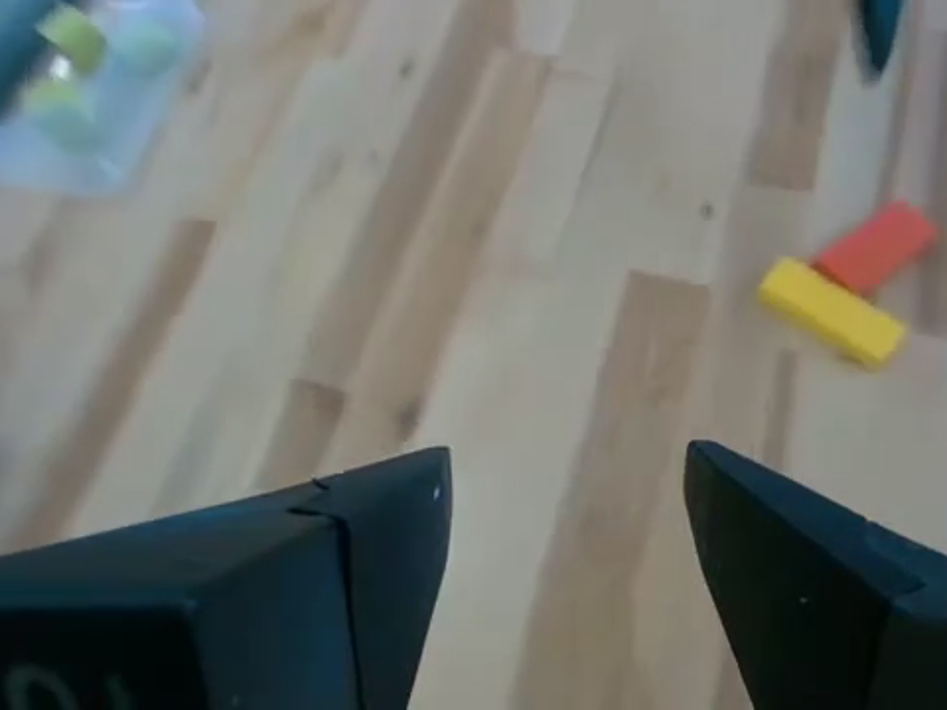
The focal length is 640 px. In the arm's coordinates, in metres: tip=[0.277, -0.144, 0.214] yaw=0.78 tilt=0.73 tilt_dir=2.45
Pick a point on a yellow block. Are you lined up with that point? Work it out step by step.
Yellow block: at (827, 308)
Going straight down, the gripper lands at: (574, 568)
Error right in the image ~ 0.137 m
Error up in the image ~ 0.126 m
Image right, in the arm's axes = (cos(yaw), sin(yaw)) = (cos(0.78), sin(0.78)) = (0.711, 0.703)
Image up, in the arm's axes = (-sin(yaw), cos(yaw)) = (-0.703, 0.711)
Move = error right * image right + error up * image up = 0.137 * (0.711, 0.703) + 0.126 * (-0.703, 0.711) = (0.009, 0.186) m
Goal = tip + move = (0.277, -0.144) + (0.009, 0.186) = (0.286, 0.042) m
Length of the move = sqrt(0.009**2 + 0.186**2) = 0.186 m
Lined up (within 0.02 m)? 0.186 >= 0.02, so no
